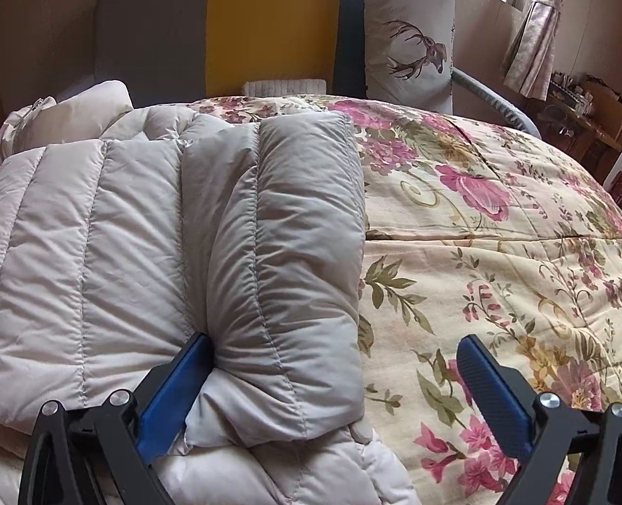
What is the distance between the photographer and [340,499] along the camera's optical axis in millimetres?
76

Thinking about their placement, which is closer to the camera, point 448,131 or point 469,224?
point 469,224

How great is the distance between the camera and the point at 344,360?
93 mm

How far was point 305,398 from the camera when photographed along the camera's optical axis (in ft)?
0.282

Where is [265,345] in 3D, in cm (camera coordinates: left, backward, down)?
(1.5, -9.2, 3.0)

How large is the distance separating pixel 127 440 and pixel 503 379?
0.343 feet

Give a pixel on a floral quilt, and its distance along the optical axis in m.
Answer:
[501, 271], 0.172 m

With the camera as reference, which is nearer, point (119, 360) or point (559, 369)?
point (119, 360)

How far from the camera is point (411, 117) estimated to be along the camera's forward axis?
29.8cm

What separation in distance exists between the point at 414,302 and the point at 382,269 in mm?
27

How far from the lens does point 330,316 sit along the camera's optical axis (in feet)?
0.315

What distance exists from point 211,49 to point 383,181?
748 mm

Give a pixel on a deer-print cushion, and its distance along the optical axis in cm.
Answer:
(408, 27), 60.3 cm

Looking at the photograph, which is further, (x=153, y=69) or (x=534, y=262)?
(x=153, y=69)

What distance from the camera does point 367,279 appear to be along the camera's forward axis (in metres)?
0.158

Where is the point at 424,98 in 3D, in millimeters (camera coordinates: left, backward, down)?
(-324, -728, -455)

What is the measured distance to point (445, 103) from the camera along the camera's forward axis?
30.07 inches

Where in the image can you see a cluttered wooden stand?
(596, 123)

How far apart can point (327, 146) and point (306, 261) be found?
0.051 m

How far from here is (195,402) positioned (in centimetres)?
8.9
